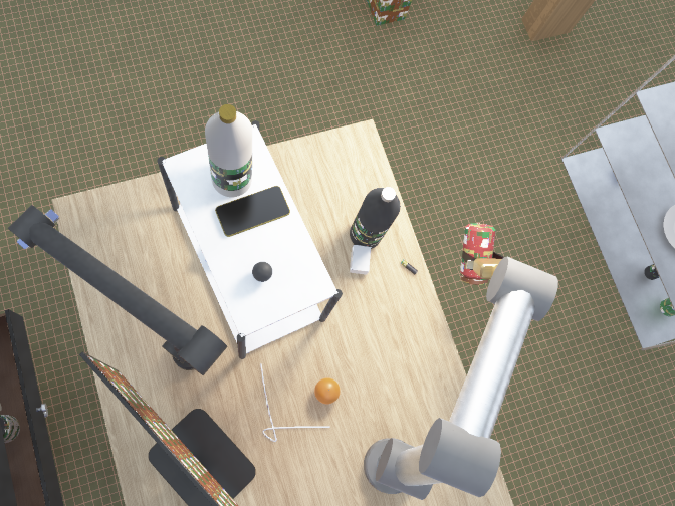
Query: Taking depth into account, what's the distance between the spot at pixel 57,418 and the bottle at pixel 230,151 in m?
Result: 1.61 m
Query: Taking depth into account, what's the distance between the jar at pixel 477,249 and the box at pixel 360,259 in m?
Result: 0.31 m
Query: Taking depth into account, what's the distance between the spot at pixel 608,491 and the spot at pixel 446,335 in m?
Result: 1.30 m
